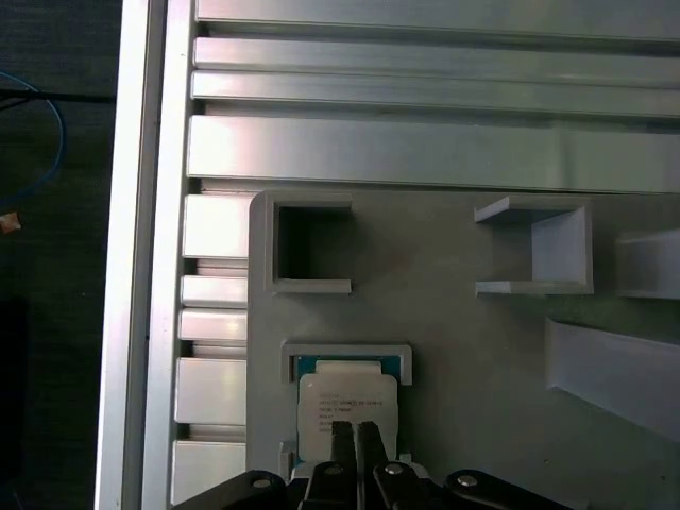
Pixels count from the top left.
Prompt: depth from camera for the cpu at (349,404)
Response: 18.0 centimeters

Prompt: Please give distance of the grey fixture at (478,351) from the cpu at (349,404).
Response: 6.7 centimeters

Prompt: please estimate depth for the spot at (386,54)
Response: 21.0 centimeters

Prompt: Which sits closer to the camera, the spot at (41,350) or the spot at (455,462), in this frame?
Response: the spot at (455,462)

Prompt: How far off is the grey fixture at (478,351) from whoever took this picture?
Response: 19.8 centimeters

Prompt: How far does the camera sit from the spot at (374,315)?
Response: 19.8 centimeters

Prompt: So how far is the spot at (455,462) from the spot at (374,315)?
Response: 7.9 centimeters

